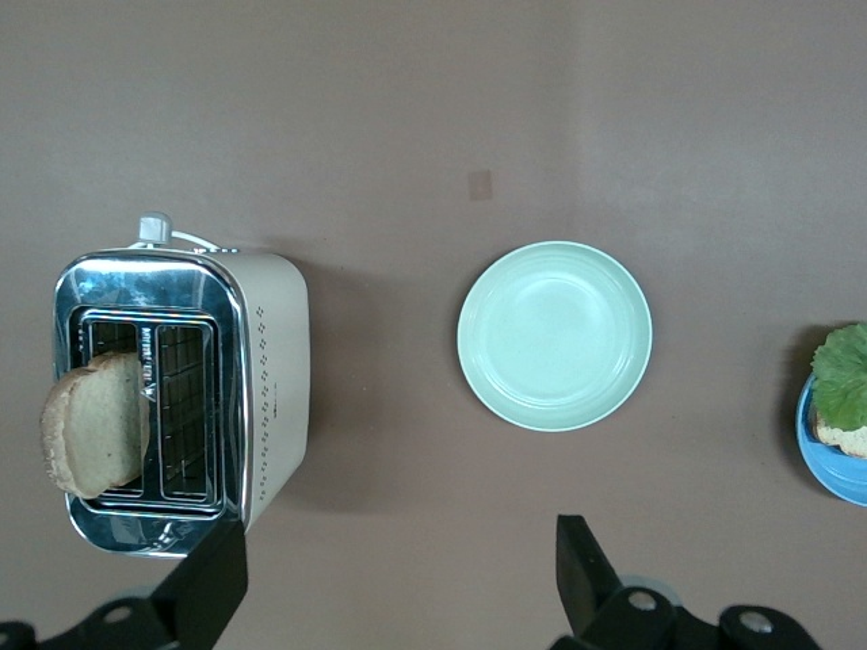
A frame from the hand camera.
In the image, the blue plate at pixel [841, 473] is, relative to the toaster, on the right.
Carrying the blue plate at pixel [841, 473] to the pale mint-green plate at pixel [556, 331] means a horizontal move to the left in the frame.
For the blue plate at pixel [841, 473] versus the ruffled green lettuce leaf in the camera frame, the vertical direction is down.
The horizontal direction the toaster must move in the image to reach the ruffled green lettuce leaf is right.
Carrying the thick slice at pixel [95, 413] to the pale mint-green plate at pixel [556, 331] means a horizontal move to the right in the frame.
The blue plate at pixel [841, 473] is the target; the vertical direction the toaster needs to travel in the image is down.
